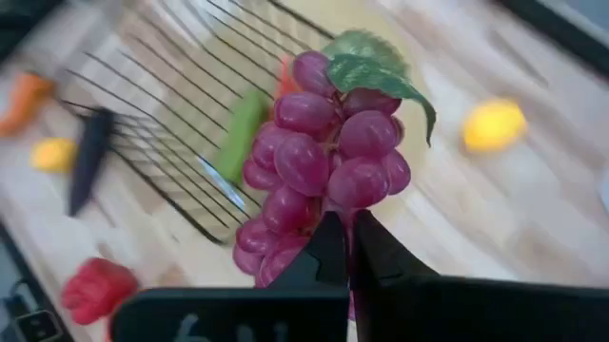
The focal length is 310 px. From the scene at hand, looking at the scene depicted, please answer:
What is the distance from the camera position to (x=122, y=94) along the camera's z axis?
0.477m

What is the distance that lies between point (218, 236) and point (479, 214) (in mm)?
324

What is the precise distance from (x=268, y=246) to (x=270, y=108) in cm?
32.0

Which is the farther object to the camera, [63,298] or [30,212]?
[30,212]

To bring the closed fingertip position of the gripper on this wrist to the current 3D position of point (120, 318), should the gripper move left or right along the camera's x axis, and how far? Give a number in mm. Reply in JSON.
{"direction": "left", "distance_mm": 31}

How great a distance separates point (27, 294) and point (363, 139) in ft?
1.854

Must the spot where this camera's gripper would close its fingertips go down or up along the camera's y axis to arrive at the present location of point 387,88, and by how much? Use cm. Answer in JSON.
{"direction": "up", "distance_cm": 5.2}

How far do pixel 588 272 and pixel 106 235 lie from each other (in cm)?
60.2

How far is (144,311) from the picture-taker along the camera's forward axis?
0.033 meters

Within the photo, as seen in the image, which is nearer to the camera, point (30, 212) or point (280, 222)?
point (280, 222)

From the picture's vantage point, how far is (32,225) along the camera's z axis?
1.520 ft

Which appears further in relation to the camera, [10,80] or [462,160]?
[10,80]

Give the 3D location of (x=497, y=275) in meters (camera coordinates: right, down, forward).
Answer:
(0.212, 0.116, 0.341)

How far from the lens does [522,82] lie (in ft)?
1.222

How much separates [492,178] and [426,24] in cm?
21.9

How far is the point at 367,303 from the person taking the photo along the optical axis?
0.230 ft

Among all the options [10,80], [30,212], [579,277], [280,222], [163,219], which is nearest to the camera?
[280,222]

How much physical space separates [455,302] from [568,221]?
1.337 feet

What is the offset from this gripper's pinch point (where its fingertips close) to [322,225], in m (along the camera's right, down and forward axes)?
(-0.006, -0.002, -0.018)

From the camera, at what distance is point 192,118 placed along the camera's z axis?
0.445 metres

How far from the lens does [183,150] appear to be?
1.439 ft

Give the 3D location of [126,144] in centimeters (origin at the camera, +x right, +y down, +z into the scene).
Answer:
(-27.4, -4.0, 45.8)

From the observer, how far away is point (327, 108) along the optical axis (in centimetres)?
12.7

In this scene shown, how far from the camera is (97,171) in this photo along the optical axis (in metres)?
0.448

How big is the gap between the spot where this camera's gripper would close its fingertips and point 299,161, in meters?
0.026

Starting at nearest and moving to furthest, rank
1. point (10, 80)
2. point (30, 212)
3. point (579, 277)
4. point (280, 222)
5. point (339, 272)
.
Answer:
1. point (339, 272)
2. point (280, 222)
3. point (579, 277)
4. point (30, 212)
5. point (10, 80)

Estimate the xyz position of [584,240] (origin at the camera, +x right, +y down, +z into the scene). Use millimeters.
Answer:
(302, 76, 331)
